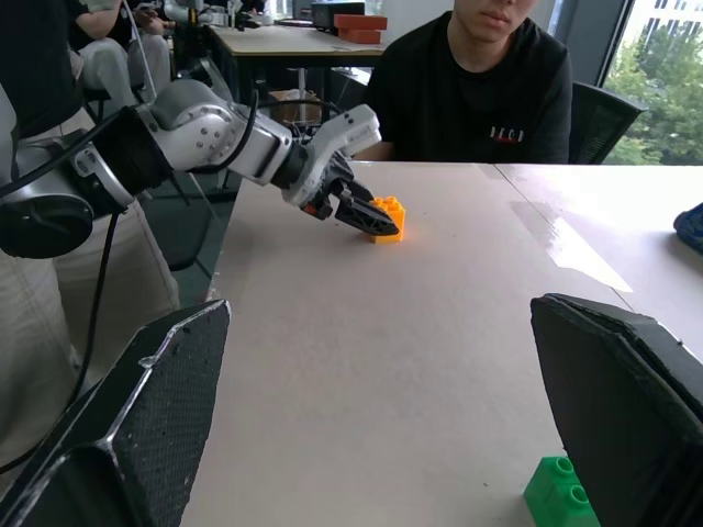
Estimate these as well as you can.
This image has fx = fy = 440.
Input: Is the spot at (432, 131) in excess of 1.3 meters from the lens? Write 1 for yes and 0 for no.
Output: 0
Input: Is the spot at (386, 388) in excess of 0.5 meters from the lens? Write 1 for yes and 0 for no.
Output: 0
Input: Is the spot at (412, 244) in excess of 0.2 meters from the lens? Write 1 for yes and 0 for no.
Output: 1
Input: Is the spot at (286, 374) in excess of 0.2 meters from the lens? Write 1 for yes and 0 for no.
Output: 1
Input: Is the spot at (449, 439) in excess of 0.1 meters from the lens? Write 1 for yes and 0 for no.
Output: 1
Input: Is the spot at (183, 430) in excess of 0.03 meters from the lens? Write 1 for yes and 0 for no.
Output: 1
